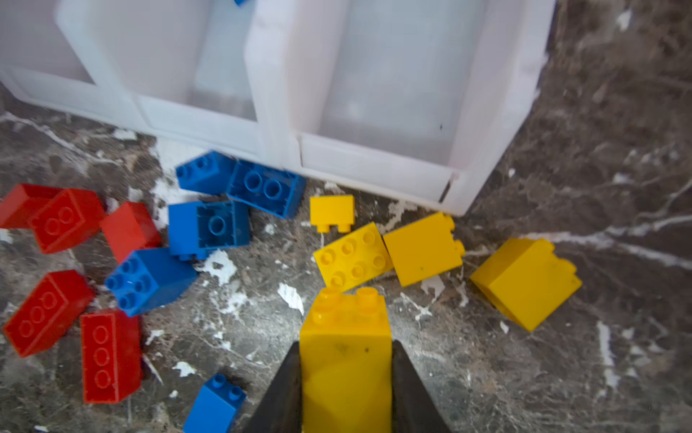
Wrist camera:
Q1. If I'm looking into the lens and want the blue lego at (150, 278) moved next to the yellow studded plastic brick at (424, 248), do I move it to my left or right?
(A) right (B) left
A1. B

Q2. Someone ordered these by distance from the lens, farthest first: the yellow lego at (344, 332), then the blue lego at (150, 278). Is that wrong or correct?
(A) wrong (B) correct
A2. A

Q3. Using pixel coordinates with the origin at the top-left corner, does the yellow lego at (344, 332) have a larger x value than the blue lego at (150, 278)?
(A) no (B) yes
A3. B

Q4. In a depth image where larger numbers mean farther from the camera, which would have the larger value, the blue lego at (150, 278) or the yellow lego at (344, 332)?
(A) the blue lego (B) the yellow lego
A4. A

